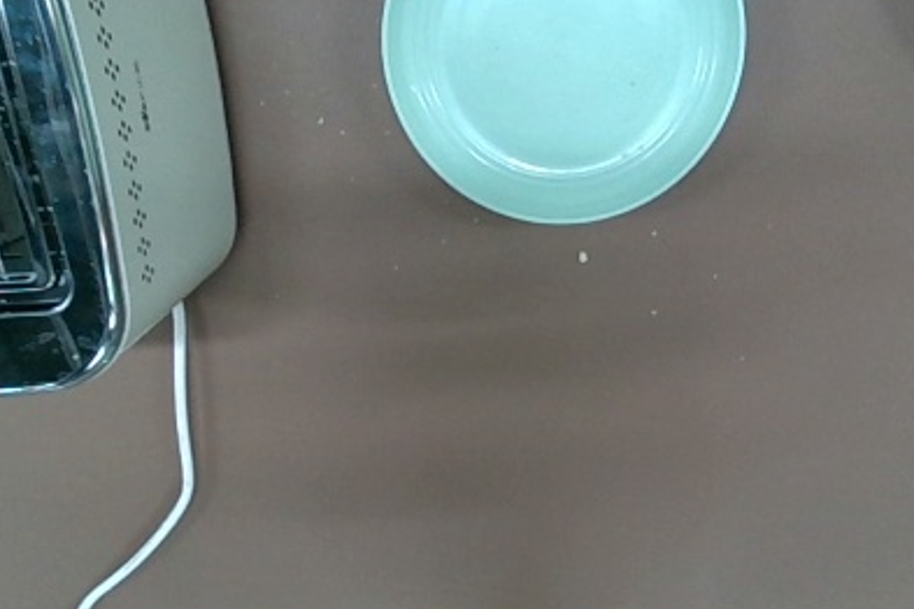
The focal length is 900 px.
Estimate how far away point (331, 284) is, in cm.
57.8
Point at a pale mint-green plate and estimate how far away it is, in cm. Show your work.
Location: (561, 10)
Endpoints: (384, 36), (745, 36)
Apparent size = 745 - 384 = 361 px
Real size: about 19.9 cm
Distance = focal length * real size / apparent size = 900 * 19.9 / 361 = 49.6 cm
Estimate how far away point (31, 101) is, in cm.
35.8
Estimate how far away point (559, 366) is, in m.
0.593
